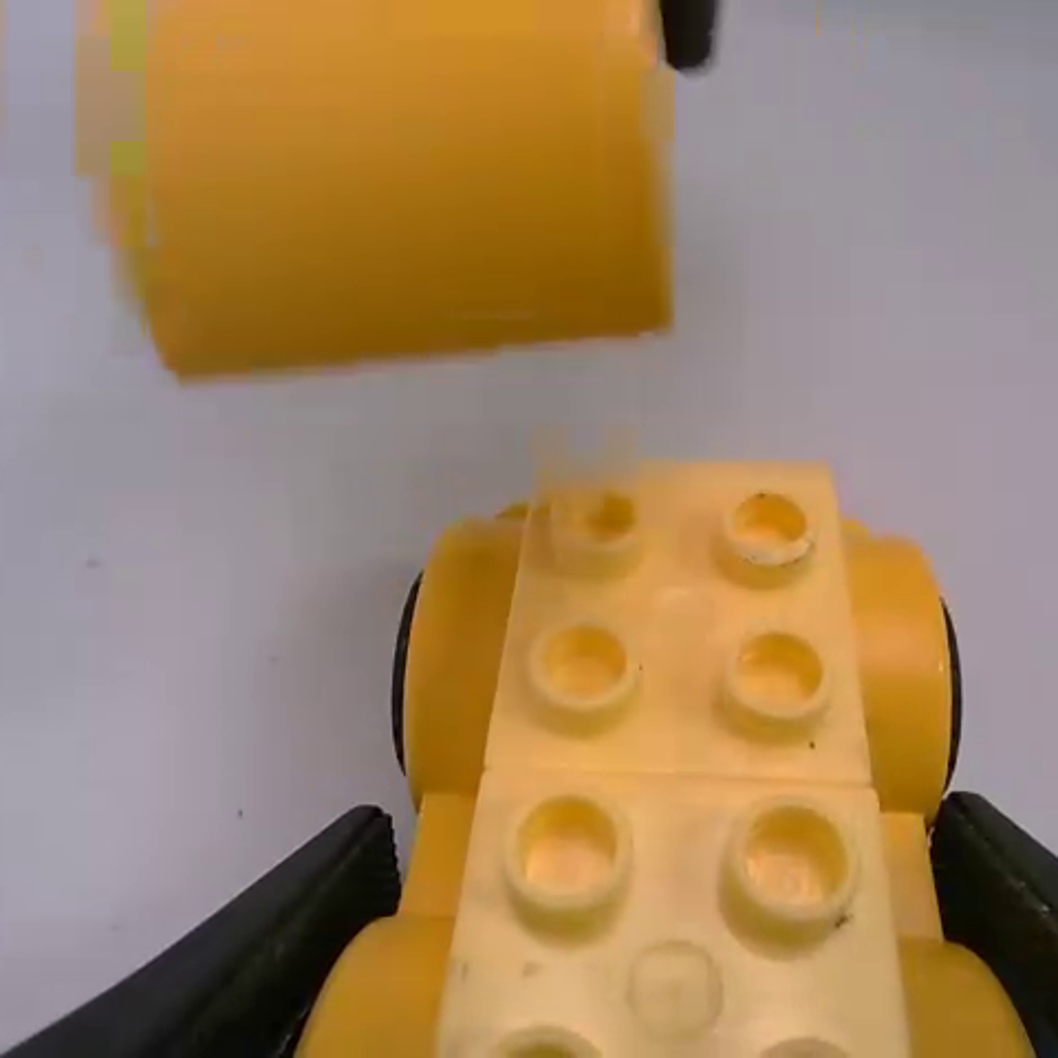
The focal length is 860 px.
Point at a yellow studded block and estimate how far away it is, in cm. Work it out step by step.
Location: (679, 915)
Opposite edges: (461, 912), (888, 917)
Apparent size = √((888 - 461)² + (917 - 912)²) = 427 px
Actual size ≈ 3.1 cm
Depth = focal length · actual size / apparent size = 860 · 3.1 / 427 = 6.2 cm
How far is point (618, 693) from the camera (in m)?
0.072
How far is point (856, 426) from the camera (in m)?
0.158
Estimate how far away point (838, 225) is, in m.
0.204
